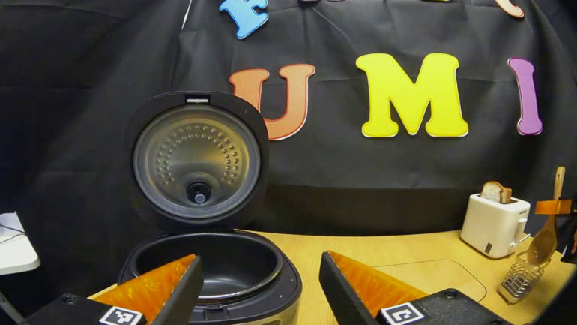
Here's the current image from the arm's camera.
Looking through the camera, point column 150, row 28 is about 73.1 cm away.
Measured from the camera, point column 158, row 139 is 29.6 cm away.
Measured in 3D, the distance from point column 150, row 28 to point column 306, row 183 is 95.6 cm.
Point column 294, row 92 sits 72.7 cm from the camera.
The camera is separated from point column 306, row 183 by 70.5 cm.
